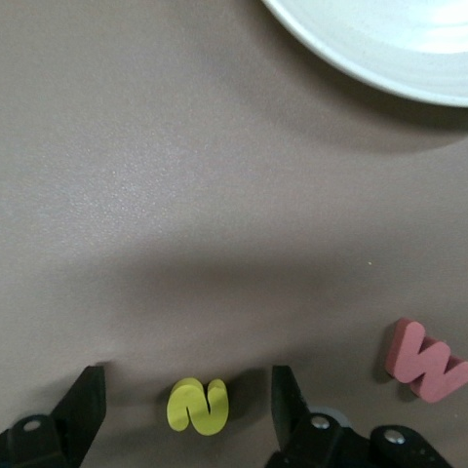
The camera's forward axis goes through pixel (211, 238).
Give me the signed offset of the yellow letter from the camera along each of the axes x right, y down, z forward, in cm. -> [-1.0, 6.5, 14.9]
